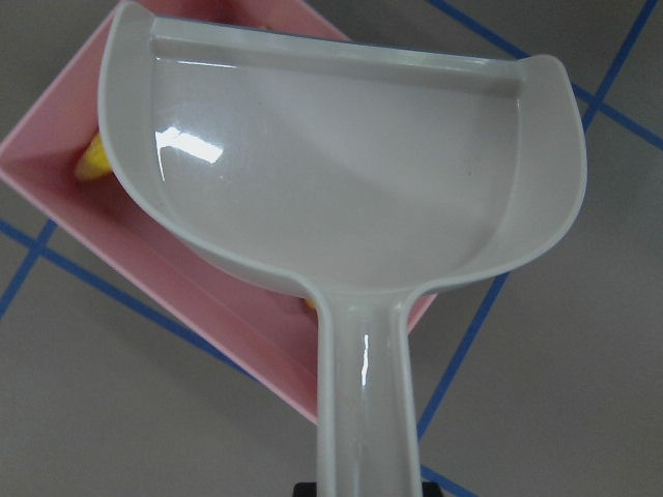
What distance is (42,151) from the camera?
391 mm

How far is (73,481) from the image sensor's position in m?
0.445

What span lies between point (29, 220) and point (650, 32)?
0.645 meters

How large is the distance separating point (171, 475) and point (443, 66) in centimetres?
42.0

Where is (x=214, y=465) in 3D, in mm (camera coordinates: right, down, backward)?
(-110, 201, -453)

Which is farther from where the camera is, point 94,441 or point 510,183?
point 94,441

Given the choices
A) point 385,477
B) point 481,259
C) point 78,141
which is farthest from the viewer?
point 78,141

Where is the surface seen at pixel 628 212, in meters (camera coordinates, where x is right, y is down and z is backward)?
(0.299, -0.039, -0.484)

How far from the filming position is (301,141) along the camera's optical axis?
0.832ft

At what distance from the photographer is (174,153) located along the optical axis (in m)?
0.238

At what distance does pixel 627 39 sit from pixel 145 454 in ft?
2.063

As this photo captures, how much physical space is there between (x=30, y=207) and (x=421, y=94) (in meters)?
0.384

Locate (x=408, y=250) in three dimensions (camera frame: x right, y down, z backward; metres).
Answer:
(0.038, -0.001, -0.239)

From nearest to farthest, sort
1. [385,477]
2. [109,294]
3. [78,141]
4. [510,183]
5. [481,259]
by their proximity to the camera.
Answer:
[385,477]
[481,259]
[510,183]
[78,141]
[109,294]

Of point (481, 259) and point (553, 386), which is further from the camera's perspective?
point (553, 386)

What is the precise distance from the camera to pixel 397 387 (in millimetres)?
151

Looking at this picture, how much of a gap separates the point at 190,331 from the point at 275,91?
277 millimetres

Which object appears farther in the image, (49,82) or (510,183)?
(49,82)

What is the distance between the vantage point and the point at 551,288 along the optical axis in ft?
1.565

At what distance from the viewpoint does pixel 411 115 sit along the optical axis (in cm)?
26.5

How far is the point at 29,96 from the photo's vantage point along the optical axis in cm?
45.7

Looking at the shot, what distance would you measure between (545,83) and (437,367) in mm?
292

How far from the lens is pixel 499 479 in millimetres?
465
